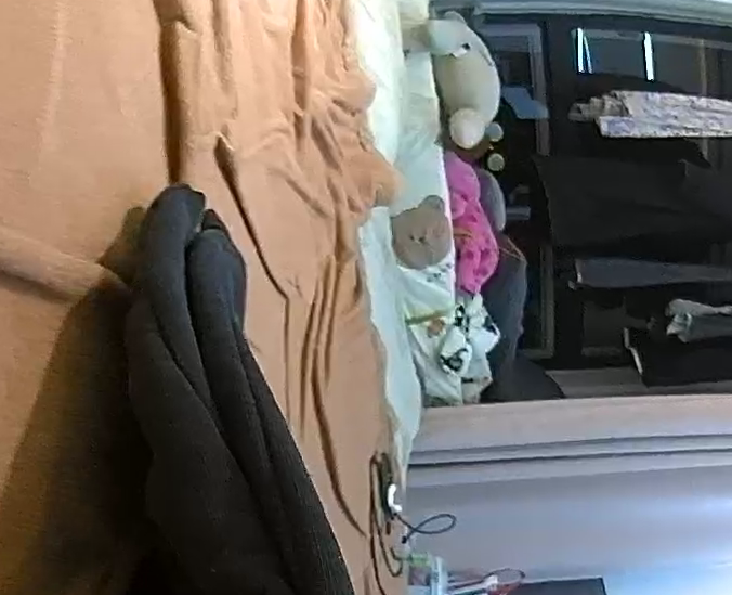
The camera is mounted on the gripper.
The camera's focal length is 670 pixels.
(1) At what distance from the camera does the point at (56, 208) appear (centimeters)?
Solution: roughly 19.3 centimeters
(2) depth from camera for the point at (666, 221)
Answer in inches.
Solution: roughly 79.0 inches
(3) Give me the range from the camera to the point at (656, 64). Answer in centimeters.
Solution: roughly 245.0 centimeters
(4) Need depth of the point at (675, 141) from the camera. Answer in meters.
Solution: roughly 2.076 meters
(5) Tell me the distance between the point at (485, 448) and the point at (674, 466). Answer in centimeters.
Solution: roughly 61.9 centimeters
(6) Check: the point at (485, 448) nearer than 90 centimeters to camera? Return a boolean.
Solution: false
